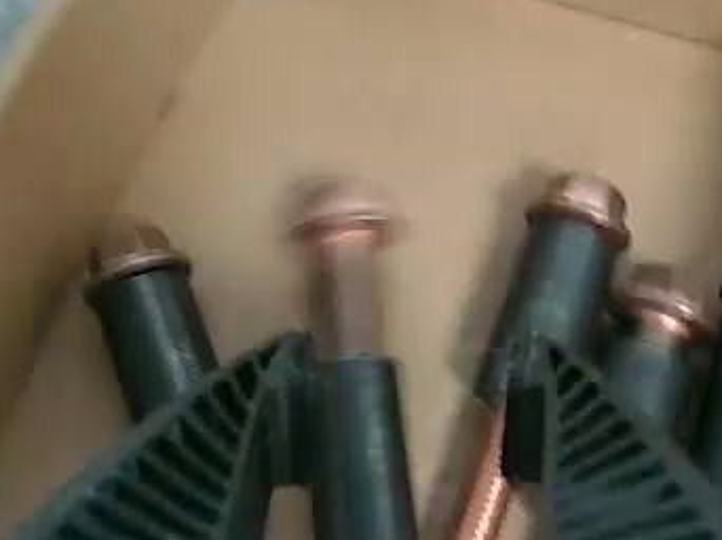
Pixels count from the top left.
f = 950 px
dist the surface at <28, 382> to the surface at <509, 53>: 12.1 cm
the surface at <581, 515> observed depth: 9.3 cm
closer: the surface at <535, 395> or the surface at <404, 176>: The surface at <535, 395>
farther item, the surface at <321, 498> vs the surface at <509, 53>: The surface at <509, 53>
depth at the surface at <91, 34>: 17.1 cm
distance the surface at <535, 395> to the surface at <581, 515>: 2.5 cm
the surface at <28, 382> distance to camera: 18.8 cm
